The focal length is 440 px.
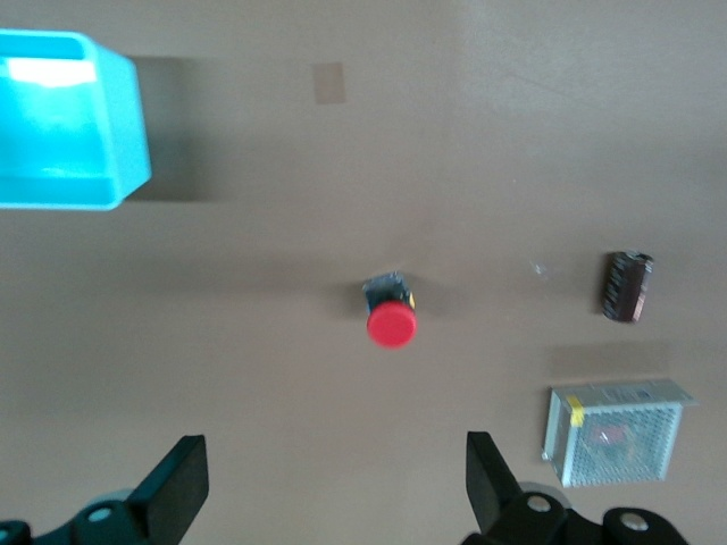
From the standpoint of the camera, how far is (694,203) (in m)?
0.389

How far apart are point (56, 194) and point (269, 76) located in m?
0.181

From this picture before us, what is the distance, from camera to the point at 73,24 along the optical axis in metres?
0.321

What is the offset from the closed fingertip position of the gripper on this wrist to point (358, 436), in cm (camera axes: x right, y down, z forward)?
(0.1, 10.7, 30.4)

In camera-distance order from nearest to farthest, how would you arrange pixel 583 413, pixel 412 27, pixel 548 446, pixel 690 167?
pixel 412 27
pixel 690 167
pixel 583 413
pixel 548 446

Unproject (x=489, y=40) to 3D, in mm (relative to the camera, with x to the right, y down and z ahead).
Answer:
(94, -182, 335)

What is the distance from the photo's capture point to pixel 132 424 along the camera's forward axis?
45.1cm

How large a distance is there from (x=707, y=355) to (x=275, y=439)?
0.457 m

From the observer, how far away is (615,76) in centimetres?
34.8

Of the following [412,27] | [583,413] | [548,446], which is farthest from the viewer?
[548,446]

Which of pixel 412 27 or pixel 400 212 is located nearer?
pixel 412 27

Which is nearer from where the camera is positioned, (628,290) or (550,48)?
(550,48)

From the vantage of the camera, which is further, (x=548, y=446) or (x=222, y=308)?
(x=548, y=446)

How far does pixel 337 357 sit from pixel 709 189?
368 millimetres

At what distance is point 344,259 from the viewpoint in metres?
0.396

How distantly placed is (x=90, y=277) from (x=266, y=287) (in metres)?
0.157

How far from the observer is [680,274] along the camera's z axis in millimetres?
414

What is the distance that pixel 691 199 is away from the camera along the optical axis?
387 millimetres

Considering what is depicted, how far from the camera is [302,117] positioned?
1.150ft

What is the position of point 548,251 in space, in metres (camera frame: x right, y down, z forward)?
(0.165, -0.024, 0.400)

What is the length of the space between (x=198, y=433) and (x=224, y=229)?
0.738 ft

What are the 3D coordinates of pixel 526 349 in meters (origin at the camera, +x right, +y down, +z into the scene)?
(0.159, 0.071, 0.437)

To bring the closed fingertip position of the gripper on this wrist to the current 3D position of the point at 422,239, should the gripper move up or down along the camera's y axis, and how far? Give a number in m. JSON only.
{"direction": "up", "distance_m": 0.096}

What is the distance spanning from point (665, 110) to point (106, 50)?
424mm

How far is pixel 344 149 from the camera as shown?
361 millimetres

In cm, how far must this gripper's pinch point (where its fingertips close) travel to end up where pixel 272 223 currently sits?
25.3

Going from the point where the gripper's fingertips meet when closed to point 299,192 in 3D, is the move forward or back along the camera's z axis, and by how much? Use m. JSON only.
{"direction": "forward", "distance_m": 0.208}
